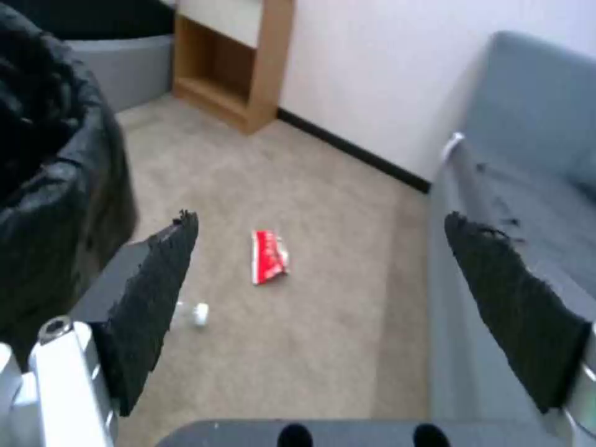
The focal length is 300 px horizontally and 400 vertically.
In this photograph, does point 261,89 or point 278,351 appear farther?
point 261,89

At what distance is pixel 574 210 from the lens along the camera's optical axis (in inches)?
29.78

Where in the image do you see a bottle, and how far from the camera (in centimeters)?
(190, 312), 61.5 centimeters

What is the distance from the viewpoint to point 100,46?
1015 mm

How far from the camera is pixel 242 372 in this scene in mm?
576

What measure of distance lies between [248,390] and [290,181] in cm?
70.5

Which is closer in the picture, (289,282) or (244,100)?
(289,282)

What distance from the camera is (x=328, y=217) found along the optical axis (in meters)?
1.063

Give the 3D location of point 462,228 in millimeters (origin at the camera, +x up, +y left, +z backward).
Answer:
(-1, -62, -115)

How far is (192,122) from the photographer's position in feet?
4.162

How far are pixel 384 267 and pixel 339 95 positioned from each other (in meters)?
0.781

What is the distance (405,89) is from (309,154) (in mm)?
488

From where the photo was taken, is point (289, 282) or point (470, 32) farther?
point (470, 32)

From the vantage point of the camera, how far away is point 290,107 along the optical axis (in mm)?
1582

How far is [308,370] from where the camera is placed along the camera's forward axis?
62.1 cm

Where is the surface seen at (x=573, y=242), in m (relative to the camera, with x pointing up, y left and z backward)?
(-0.026, -0.524, -0.575)

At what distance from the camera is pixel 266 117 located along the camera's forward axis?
1.476 metres

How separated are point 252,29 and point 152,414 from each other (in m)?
1.077
